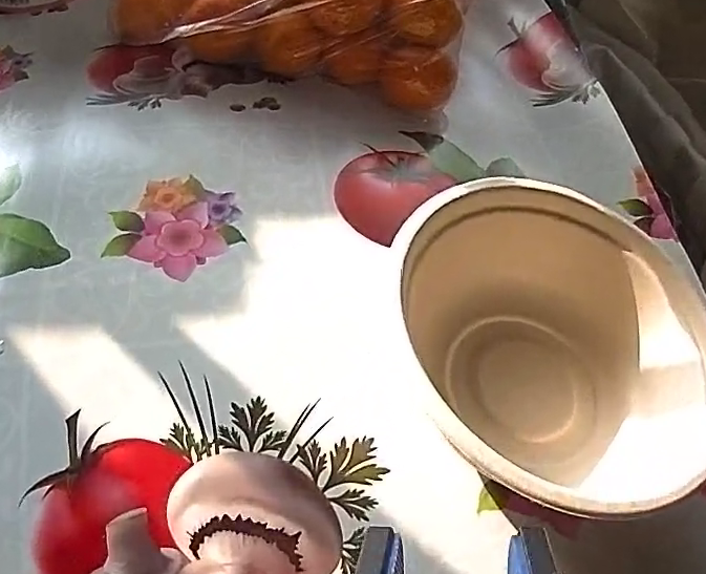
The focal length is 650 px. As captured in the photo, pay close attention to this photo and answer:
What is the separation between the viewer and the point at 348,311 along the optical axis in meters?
0.254

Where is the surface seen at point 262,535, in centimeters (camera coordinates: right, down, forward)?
(-3.1, 7.8, 19.5)

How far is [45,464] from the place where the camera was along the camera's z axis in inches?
7.75

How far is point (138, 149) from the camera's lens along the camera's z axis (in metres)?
0.294

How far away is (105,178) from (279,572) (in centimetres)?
18.9

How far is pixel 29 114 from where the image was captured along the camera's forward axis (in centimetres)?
30.0

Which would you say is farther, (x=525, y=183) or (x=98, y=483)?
(x=525, y=183)

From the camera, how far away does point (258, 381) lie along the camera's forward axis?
22.9cm

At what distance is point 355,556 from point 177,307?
0.115 meters

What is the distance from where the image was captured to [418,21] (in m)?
0.315

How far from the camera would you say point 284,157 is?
30.4 cm

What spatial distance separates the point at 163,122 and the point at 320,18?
0.094m

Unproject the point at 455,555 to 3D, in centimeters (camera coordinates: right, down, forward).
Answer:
(3.3, 8.9, 20.0)

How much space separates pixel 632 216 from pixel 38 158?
0.978ft

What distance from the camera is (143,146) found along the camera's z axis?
0.295 m

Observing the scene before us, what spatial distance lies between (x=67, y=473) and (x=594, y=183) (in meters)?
0.286

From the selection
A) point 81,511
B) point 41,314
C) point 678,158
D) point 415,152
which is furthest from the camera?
point 678,158

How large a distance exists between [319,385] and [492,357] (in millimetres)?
68

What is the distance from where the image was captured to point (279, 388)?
22.9 cm

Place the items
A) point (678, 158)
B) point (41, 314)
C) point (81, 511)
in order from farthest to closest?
point (678, 158), point (41, 314), point (81, 511)

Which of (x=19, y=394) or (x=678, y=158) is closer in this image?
(x=19, y=394)

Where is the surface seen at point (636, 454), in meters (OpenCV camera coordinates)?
(0.103, 0.060, 0.213)

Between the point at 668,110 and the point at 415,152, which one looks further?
the point at 668,110
